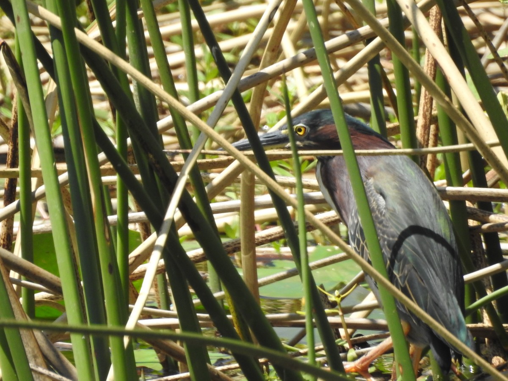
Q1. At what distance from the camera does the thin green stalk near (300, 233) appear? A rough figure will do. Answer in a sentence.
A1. Its depth is about 953 mm.

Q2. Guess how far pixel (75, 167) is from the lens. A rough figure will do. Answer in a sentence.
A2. The camera is 990 mm from pixel (75, 167).

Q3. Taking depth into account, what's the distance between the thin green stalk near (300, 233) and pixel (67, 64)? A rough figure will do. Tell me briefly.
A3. Straight line: 318 mm.

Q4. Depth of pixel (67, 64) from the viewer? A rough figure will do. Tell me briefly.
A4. Roughly 980 mm from the viewpoint.

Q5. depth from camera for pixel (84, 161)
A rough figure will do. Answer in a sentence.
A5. I'd estimate 998 mm.

